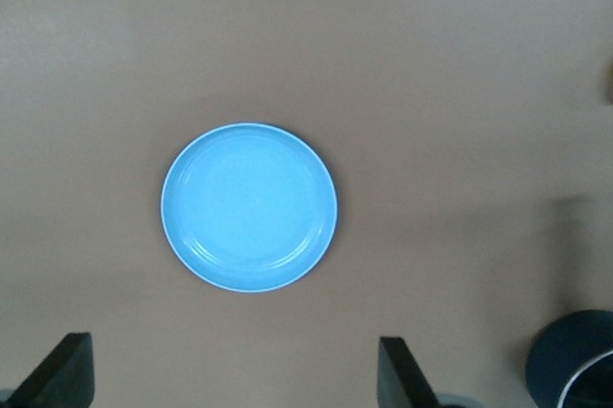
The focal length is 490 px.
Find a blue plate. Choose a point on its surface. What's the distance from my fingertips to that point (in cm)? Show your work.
Where the fingertips would meet: at (239, 348), depth ≈ 16.4 cm
Blue plate: at (250, 210), depth ≈ 56.6 cm
Ahead = object depth − fingertip depth = 56.6 − 16.4 = 40.2 cm
Right of the fingertips ≈ -1.4 cm
Down from the fingertips ≈ -1.5 cm
Distance = √(ahead² + right² + down²) = √(40.2² + (-1.4)² + (-1.5)²) = 40.3 cm
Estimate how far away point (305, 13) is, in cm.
52.5
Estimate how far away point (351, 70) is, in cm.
53.7
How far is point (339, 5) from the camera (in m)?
0.52
